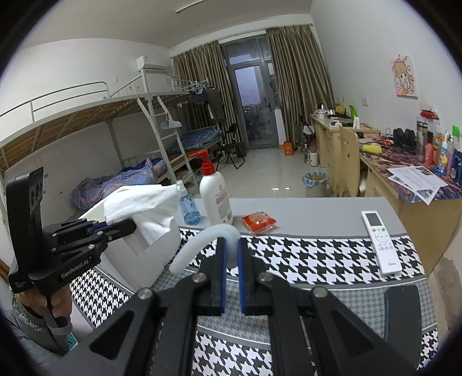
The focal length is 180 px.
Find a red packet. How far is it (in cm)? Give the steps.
Pixel: (258, 221)
Endpoints: (246, 226), (271, 217)
Size in pixels = √((271 − 246)² + (226 − 217)²) = 27 px
True size ≈ 6.2 cm
Depth = focal length × true size ÷ size in pixels = 180 × 6.2 ÷ 27 = 41.3 cm
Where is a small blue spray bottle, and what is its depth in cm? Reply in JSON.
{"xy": [188, 208], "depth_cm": 47.5}
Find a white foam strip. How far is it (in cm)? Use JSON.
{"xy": [202, 240], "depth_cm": 13.8}
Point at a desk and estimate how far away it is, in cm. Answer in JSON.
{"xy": [317, 208], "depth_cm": 43.3}
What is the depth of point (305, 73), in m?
2.657
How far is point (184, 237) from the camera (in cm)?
44.6
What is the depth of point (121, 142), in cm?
237.9
